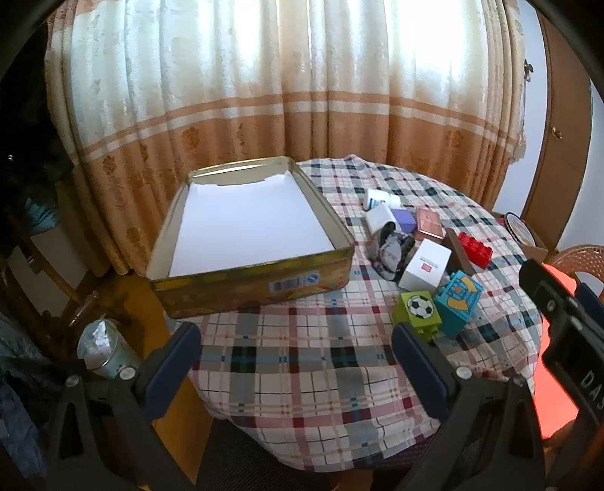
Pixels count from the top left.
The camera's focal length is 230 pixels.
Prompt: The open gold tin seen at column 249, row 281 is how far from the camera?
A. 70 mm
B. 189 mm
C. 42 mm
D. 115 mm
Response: B

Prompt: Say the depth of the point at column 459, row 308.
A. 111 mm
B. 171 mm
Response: B

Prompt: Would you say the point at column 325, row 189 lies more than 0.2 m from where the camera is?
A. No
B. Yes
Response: B

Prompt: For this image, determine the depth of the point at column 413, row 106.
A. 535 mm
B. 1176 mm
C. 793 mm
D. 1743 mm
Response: A

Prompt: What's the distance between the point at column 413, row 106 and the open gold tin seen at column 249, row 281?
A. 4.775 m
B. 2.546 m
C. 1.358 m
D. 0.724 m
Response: D

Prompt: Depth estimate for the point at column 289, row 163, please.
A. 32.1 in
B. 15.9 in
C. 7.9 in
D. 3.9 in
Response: B

